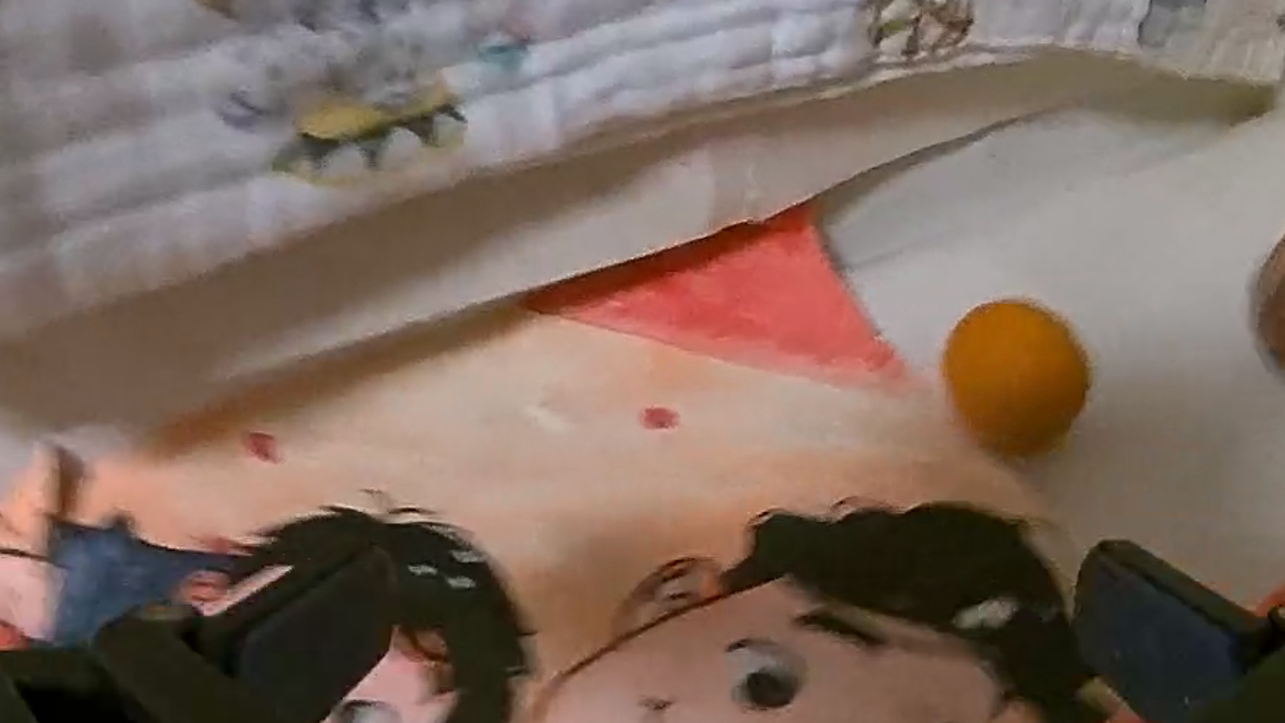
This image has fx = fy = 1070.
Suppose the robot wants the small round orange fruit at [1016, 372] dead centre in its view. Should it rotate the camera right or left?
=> right
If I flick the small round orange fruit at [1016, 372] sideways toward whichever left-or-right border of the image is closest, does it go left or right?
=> right
